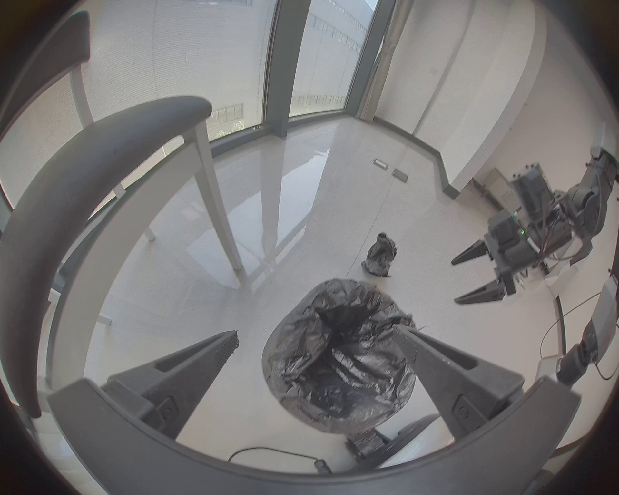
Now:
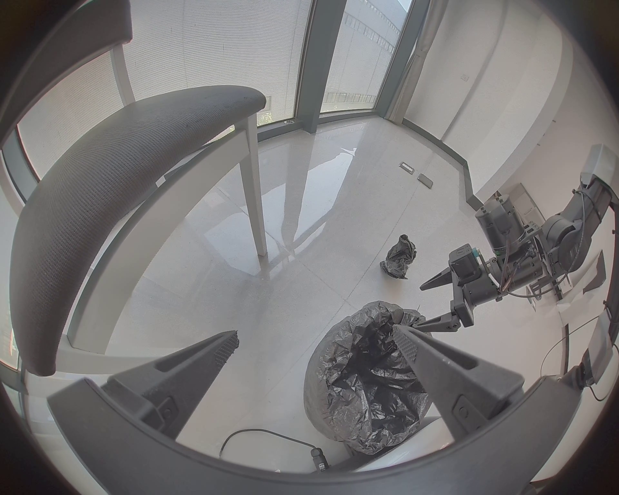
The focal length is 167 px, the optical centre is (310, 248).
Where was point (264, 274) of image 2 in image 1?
[245, 288]
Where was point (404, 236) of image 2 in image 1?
[382, 234]
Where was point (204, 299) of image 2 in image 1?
[186, 321]
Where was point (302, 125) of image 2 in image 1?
[272, 130]
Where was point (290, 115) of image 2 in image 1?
[259, 121]
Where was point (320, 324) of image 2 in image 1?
hidden
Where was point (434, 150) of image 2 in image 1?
[406, 144]
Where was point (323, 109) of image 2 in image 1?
[293, 113]
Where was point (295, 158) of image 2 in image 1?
[267, 165]
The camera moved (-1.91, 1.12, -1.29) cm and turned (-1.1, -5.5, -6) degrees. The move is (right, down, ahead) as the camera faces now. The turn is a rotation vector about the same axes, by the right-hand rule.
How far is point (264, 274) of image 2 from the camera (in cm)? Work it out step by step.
Same point in image 1: (245, 288)
Lens distortion: small
Corrected for the turn = (245, 288) rotated by (1.1, 5.5, 6) degrees = (260, 277)
Parallax in x = 260 - 264 = -4 px, too small to triangulate
Depth: about 50.0 cm
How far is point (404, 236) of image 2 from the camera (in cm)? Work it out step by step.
Same point in image 1: (382, 234)
Lens distortion: too large to triangulate
Depth: about 45.8 cm
